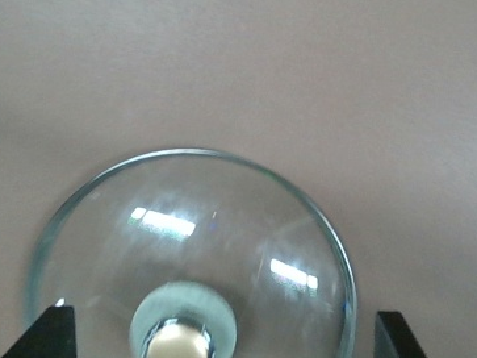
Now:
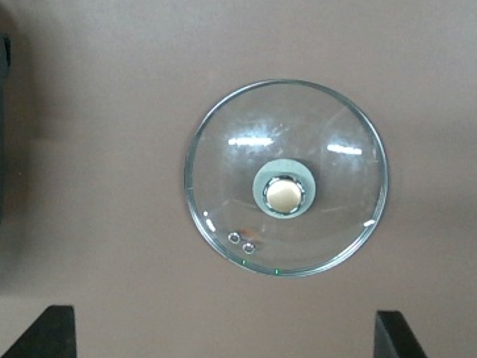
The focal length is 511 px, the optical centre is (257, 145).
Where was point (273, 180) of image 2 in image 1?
[169, 321]
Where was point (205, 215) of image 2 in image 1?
hidden
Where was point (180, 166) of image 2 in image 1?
[31, 240]
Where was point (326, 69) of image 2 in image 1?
[308, 162]
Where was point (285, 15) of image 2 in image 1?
[272, 60]
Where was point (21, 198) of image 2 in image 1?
out of view
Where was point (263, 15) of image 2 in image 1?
[238, 48]
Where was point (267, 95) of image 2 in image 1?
[204, 173]
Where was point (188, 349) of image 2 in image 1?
out of view
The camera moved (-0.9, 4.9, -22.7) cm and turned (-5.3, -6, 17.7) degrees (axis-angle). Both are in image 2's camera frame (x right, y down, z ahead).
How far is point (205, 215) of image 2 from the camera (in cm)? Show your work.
Match in image 1: hidden, so can't triangulate
Estimated depth ≈ 62.2 cm
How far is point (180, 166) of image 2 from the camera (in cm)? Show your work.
Match in image 1: (31, 240)
Lens distortion: small
With the camera's turn undone = (31, 240) rotated by (5.3, 6, -17.7) degrees = (125, 243)
Parallax in y = 243 - 166 = 77 px
Pixels from centre = 243 - 145 = 98 px
Depth = (focal length × move down - pixels from centre × move ahead) / parallax = (511 × 4.9 - 98 × (-22.7)) / 77 = (2503.9 - (-2224.6)) / 77 = 4728.5 / 77 = 61.4 cm
